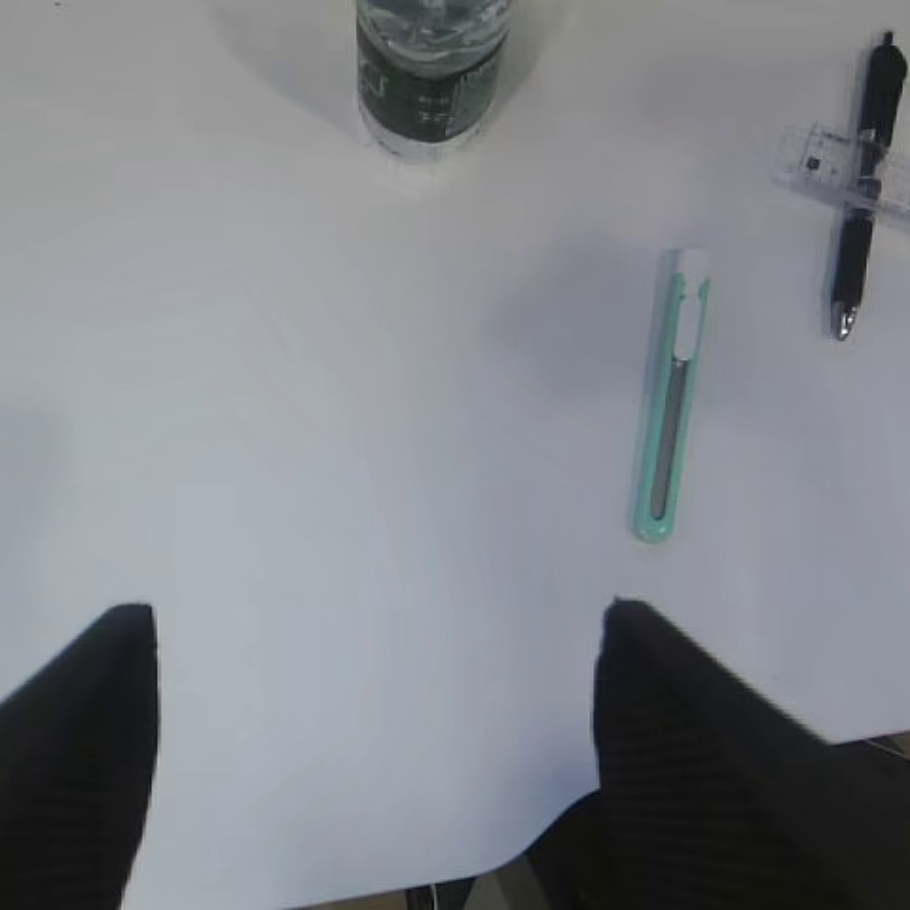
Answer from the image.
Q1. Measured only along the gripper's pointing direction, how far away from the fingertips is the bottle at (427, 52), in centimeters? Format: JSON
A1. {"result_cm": 26}

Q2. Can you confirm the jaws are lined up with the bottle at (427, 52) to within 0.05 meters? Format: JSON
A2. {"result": false}

